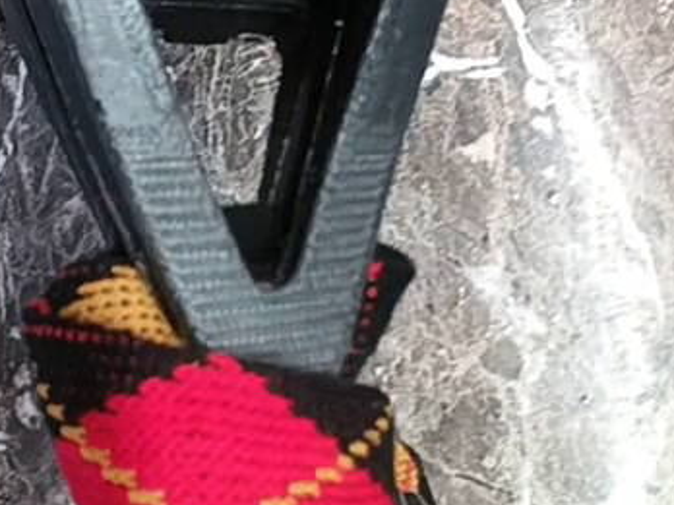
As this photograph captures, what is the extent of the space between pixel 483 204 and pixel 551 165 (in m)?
0.033

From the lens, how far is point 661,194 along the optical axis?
0.258 m

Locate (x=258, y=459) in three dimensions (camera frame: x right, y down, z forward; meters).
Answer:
(-0.007, 0.020, 0.062)

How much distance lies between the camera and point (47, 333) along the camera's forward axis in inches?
2.75

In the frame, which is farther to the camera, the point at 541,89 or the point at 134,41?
the point at 541,89

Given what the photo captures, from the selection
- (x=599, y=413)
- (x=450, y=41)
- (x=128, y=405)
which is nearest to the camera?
(x=128, y=405)

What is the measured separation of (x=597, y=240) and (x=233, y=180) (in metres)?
0.152

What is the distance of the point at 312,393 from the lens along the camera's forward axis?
6.9cm

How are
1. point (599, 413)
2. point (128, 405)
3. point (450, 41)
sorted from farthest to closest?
point (450, 41), point (599, 413), point (128, 405)

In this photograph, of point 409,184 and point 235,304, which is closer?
point 235,304

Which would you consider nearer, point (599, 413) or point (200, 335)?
point (200, 335)

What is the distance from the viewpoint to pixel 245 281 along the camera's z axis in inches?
2.96

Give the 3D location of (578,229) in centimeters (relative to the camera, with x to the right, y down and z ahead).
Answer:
(9.8, -0.8, 25.9)

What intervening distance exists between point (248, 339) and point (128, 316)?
1.4cm

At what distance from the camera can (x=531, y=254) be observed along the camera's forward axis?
0.259m

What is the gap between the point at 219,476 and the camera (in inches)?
2.39

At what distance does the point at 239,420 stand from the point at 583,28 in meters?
0.265

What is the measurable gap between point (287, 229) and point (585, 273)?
7.95 inches

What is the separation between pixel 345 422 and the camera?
6.8cm

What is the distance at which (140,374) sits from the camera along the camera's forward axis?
2.52 inches

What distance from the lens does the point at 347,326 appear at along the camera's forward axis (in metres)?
0.082

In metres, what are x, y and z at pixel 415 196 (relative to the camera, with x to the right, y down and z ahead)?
(0.032, -0.022, 0.266)
